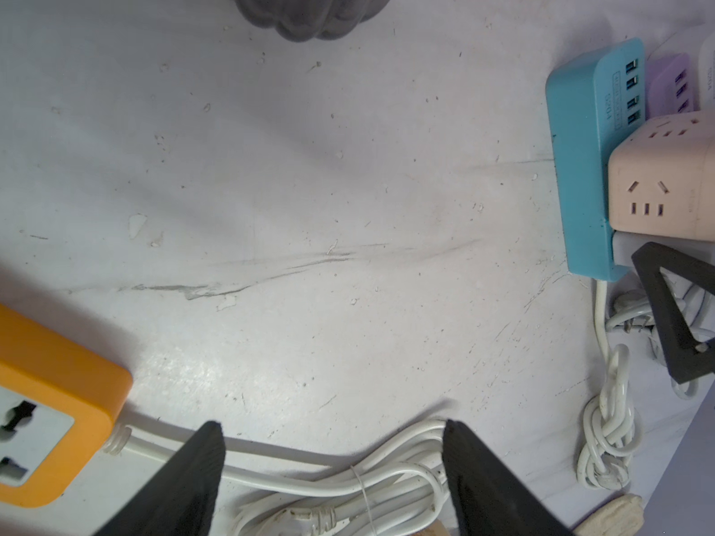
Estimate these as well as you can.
Q1. If this image were spun half a turn, would the gripper appear left of the socket at [577, 163]?
A1. no

Q2. When listing objects in order starting from the image's left edge, does the socket at [577, 163] come after or before the gripper?
A2. after

